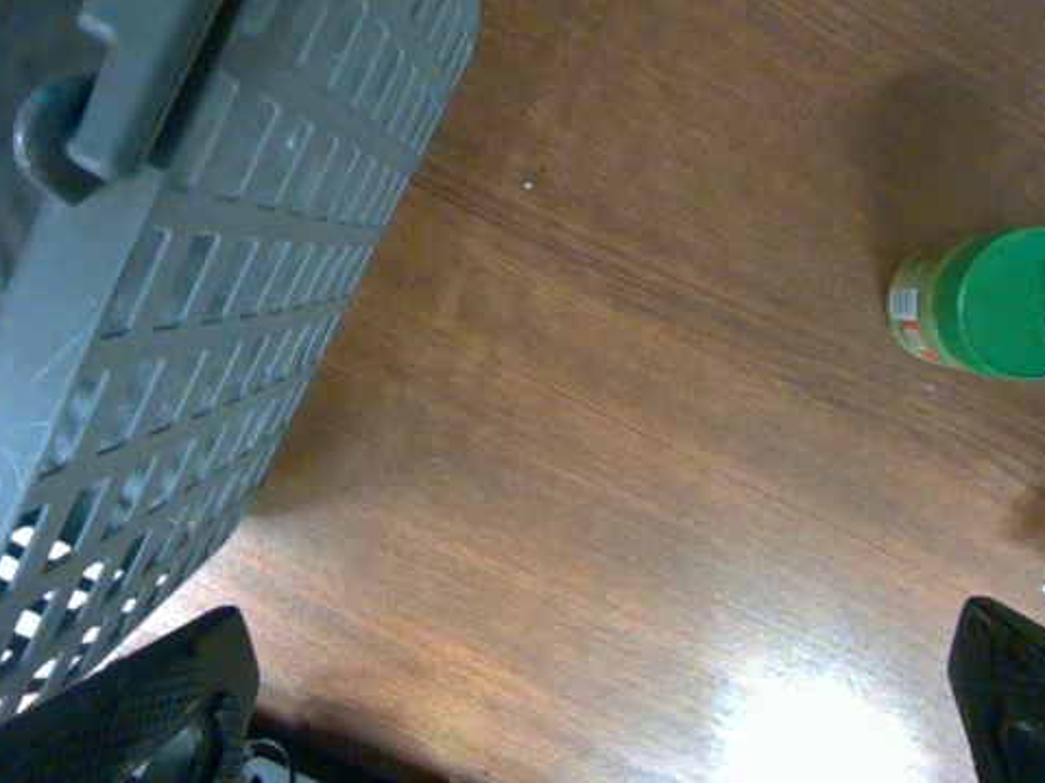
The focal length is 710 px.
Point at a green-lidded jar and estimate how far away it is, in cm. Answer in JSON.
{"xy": [1002, 299], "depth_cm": 30.4}
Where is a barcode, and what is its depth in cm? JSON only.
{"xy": [904, 295], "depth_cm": 36.0}
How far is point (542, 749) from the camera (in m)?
0.423
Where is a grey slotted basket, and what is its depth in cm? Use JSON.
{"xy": [186, 278], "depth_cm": 18.3}
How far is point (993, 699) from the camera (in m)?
0.085
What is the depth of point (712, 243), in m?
0.385
